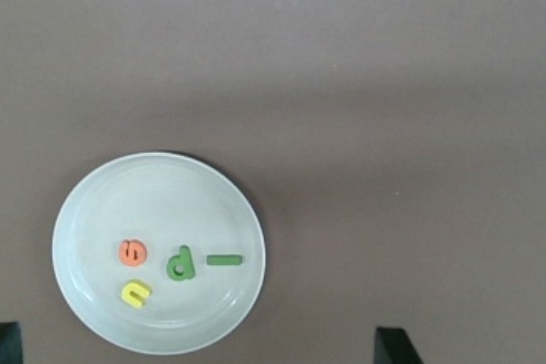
(1) Left or right of the gripper: the beige plate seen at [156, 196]?
A. right
B. left
Solution: B
(2) Report the distance the beige plate lies ahead of the fingertips along the gripper's heading.
A. 8.0 inches
B. 30.5 inches
C. 15.6 inches
Solution: C
